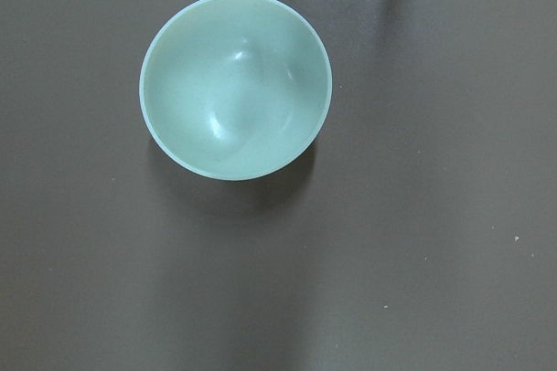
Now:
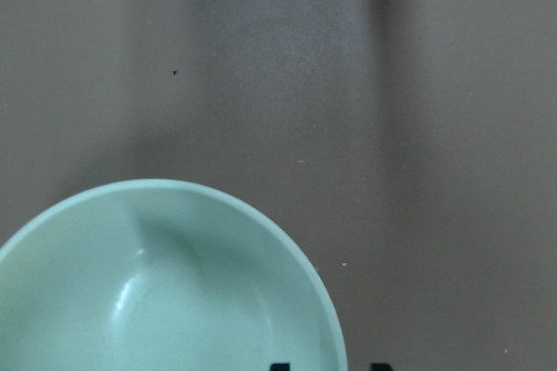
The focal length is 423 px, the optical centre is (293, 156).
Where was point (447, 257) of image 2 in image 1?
[400, 94]
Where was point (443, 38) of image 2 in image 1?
out of view
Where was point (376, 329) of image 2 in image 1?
[350, 123]
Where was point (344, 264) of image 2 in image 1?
[341, 86]
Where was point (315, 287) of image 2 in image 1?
[325, 60]
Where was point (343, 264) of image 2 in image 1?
[340, 86]
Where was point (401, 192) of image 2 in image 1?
[383, 54]
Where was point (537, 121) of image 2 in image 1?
[471, 32]
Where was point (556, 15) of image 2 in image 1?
out of view
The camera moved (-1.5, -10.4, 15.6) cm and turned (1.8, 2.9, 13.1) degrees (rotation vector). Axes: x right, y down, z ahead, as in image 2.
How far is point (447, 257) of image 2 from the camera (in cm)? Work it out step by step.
Match in image 1: (400, 94)
Lens distortion: small
Without the rotation = (400, 94) rotated by (-1.8, -2.9, -13.1) degrees = (362, 88)
Shift in y = 88 - 257 = -169 px
Pixels from centre = 88 - 156 = -68 px
Depth = (focal length * move down - pixels from centre * move ahead) / shift = (423 * (-10.4) - (-68) * 15.6) / (-169) = (-4399.2 - (-1060.8)) / (-169) = -3338.4 / (-169) = 19.8 cm
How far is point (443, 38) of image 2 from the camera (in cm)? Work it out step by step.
Match in image 1: out of view, so can't triangulate
Depth by eye ≈ 21.3 cm
